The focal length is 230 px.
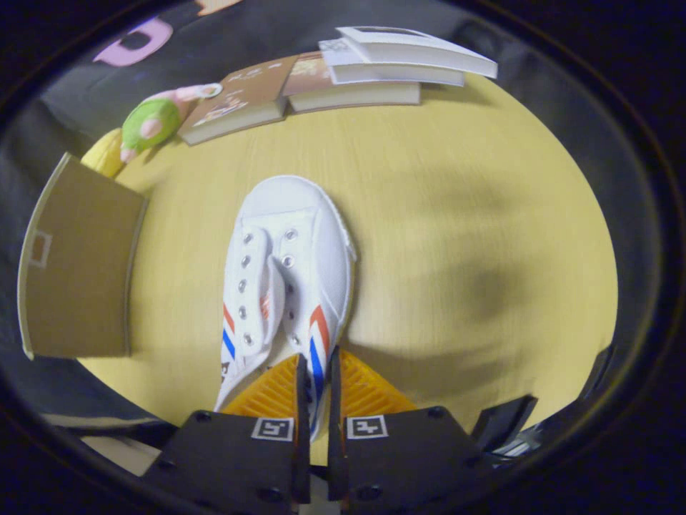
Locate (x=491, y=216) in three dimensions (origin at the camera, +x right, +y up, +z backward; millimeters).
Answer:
(133, 43, -176)

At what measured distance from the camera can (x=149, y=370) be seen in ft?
0.632

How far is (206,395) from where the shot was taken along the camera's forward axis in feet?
0.581

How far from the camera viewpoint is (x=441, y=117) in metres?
0.211

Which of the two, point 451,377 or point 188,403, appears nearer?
point 451,377

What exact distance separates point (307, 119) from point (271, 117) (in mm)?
49

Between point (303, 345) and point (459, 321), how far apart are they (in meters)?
0.121

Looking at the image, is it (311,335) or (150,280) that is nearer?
(311,335)

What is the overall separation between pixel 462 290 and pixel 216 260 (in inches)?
8.98

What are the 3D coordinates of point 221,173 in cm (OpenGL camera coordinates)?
(-14.4, 11.9, -24.0)

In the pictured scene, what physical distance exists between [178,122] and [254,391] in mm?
485

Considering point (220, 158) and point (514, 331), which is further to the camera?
point (220, 158)

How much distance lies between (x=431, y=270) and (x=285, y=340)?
12.4cm

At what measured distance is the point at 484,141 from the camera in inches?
7.67

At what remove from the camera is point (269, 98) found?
0.220 meters

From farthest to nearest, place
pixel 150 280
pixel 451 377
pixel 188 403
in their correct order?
pixel 150 280 → pixel 188 403 → pixel 451 377

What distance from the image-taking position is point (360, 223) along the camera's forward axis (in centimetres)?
19.5

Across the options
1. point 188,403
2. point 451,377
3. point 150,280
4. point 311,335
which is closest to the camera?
point 311,335

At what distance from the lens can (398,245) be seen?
185 mm

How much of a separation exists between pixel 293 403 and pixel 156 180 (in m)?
0.401

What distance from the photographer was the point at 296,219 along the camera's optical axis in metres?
0.159

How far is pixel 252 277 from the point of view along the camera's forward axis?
5.65 inches

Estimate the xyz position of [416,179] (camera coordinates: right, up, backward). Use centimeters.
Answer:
(6.8, 8.1, -19.6)
